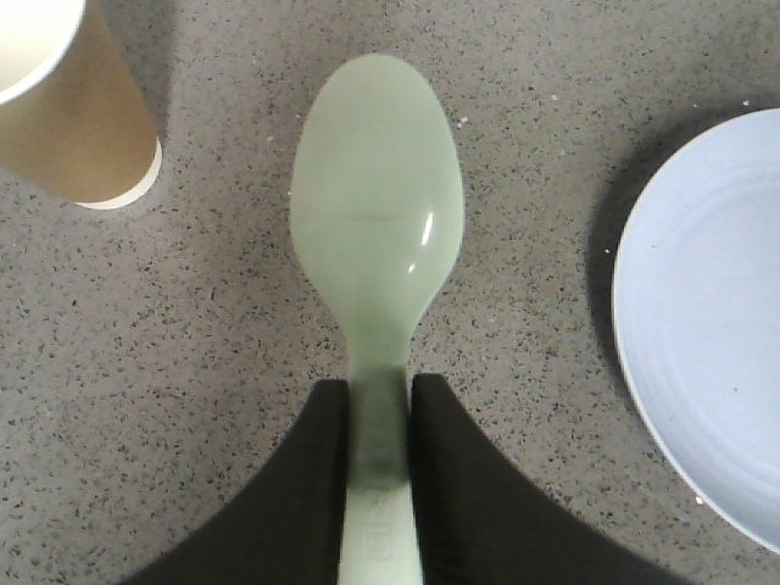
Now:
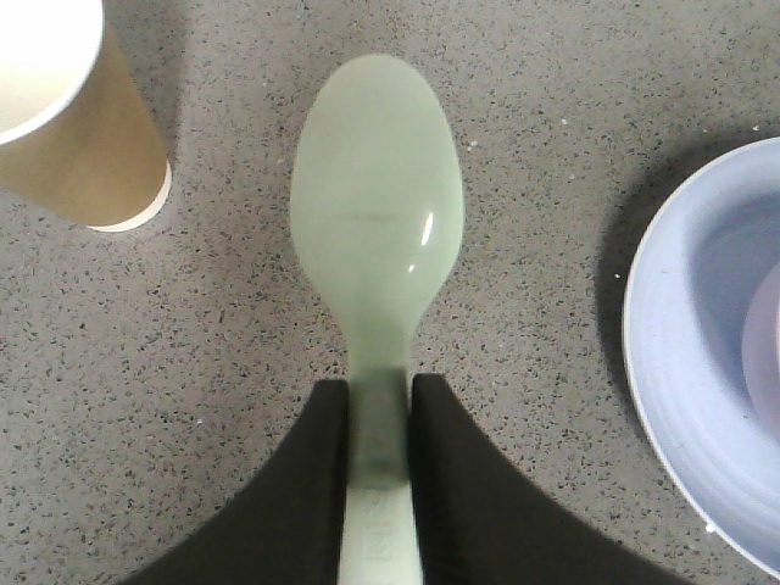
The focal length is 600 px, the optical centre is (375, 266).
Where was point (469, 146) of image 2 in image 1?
[460, 123]
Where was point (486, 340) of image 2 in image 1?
[477, 315]
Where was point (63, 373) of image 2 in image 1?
[56, 349]
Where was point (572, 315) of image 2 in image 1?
[562, 289]
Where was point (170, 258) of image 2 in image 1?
[161, 236]
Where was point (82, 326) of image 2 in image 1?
[74, 302]
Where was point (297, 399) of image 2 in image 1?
[289, 374]
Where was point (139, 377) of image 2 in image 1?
[131, 353]
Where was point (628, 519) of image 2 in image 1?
[618, 492]
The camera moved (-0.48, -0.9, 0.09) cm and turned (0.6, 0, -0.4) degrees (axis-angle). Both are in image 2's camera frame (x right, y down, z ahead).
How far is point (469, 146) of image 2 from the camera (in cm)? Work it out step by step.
Match in image 1: (460, 123)
Lens distortion: small
Without the rotation = (460, 123) rotated by (-0.6, 0, 0.4) degrees = (461, 130)
Disparity in y = 130 - 146 = -16 px
Pixels from centre = 130 - 266 = -136 px
Depth = (focal length * move down - pixels from centre * move ahead) / disparity = (600 * (-0.9) - (-136) * 0.09) / (-16) = (-540 - (-12.24)) / (-16) = -527.76 / (-16) = 33.0 cm
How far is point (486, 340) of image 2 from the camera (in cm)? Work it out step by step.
Match in image 1: (477, 315)
Lens distortion: small
Without the rotation = (477, 315) rotated by (-0.6, 0, 0.4) degrees = (477, 322)
Disparity in y = 322 - 340 = -18 px
Pixels from centre = 322 - 266 = 56 px
Depth = (focal length * move down - pixels from centre * move ahead) / disparity = (600 * (-0.9) - 56 * 0.09) / (-18) = (-540 - 5.04) / (-18) = -545.04 / (-18) = 30.3 cm
